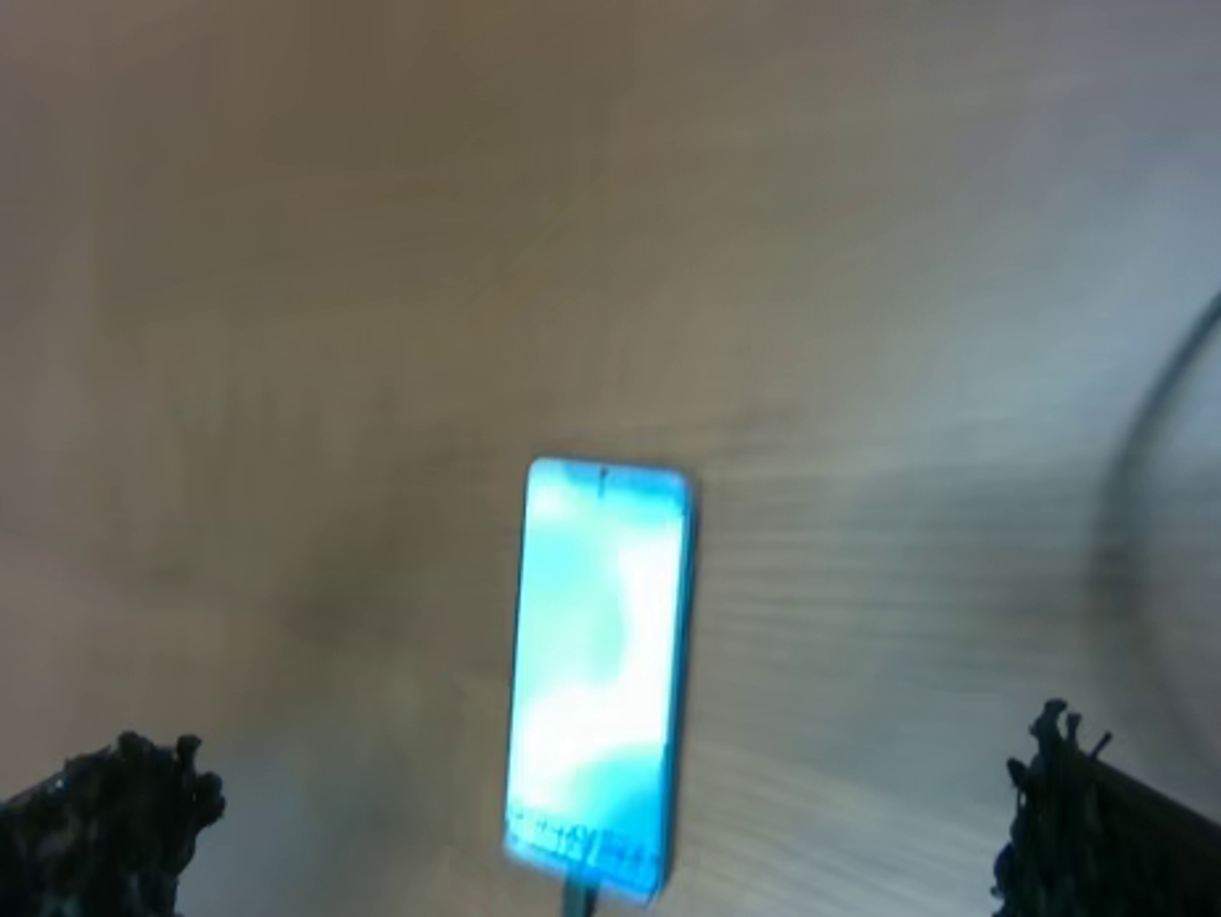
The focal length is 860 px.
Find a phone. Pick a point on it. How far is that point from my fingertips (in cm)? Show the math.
Where the fingertips would meet: at (609, 786), depth ~ 9.5 cm
Phone: at (609, 513), depth ~ 34.6 cm
Forward = object depth - fingertip depth = 34.6 - 9.5 = 25.1 cm
Right of the fingertips ~ -0.1 cm
Down from the fingertips ~ -1.8 cm
Distance = sqrt(forward**2 + right**2 + down**2) = sqrt(25.1**2 + (-0.1)**2 + (-1.8)**2) = 25.2 cm
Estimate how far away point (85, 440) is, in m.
0.557
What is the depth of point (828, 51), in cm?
31.8
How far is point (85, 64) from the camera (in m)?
0.576
